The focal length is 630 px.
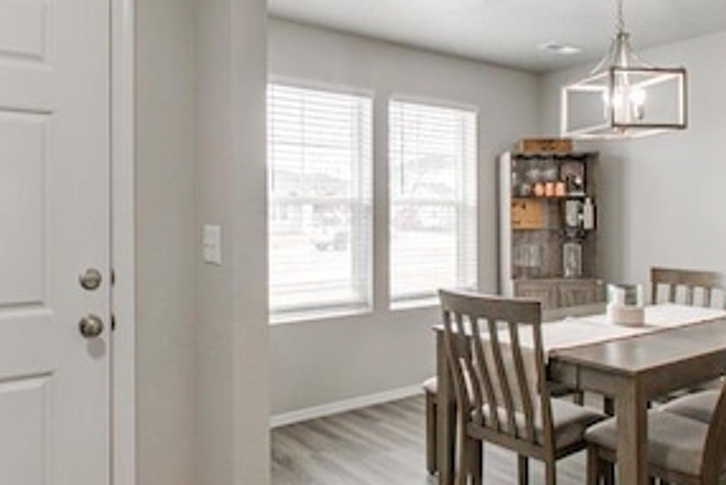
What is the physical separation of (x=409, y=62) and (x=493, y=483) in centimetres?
284

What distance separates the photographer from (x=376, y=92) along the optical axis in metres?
4.33

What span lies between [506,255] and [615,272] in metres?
0.85

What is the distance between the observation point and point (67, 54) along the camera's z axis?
6.11 ft

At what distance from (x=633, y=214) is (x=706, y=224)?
1.76ft

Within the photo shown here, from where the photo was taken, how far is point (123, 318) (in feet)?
6.47

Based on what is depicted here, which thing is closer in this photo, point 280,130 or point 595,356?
point 595,356

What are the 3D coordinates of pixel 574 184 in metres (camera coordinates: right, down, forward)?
(1.65, -0.47, 5.02)

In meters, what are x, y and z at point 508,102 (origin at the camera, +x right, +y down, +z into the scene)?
(1.18, -1.15, 5.16)

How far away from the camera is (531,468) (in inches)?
132

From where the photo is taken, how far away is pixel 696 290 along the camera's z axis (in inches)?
156

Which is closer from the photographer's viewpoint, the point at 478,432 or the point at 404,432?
the point at 478,432

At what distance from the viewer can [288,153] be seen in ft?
12.9

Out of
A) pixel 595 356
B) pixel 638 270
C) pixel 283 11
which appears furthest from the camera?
pixel 638 270

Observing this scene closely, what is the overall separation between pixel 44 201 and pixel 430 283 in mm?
3296

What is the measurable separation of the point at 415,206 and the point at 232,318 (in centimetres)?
290

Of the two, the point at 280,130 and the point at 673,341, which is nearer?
the point at 673,341

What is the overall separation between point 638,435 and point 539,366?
38 centimetres

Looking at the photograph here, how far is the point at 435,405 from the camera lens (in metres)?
2.99

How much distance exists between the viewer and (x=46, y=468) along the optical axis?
1.88m

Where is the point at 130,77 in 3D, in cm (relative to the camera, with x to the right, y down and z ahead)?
(-74, -52, 195)

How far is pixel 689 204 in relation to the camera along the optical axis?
448 cm

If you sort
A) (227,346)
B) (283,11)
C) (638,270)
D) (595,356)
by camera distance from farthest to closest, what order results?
1. (638,270)
2. (283,11)
3. (595,356)
4. (227,346)
